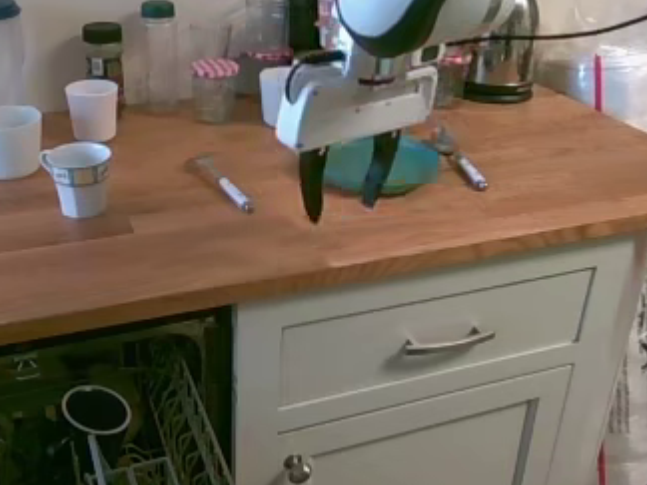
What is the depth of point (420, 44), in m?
0.655
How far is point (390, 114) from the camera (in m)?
0.853
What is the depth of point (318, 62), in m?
0.782
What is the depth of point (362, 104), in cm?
82.3
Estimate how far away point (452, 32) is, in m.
0.673
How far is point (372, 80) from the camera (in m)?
0.802
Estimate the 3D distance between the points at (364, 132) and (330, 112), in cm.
6.1
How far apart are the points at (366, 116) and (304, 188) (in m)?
0.101
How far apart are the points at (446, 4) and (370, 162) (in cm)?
29.8
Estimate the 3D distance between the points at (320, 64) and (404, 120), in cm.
14.2
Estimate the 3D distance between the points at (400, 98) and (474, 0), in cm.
19.6
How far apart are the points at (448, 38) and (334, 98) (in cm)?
14.8
